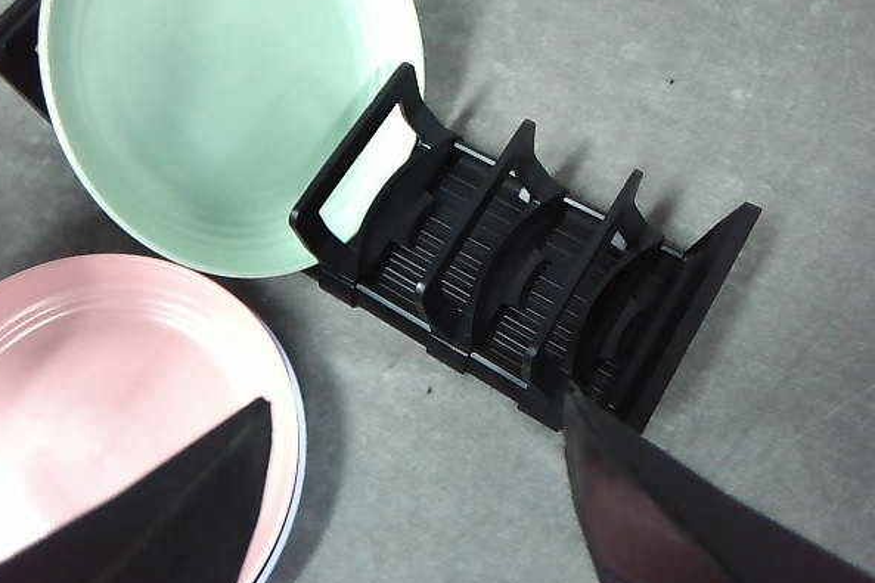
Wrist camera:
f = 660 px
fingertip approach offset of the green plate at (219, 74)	23.9 cm.
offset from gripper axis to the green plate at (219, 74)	Left 9.8 cm and up 3.7 cm.
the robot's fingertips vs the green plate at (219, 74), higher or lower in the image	Lower.
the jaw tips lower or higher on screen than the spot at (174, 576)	Higher.
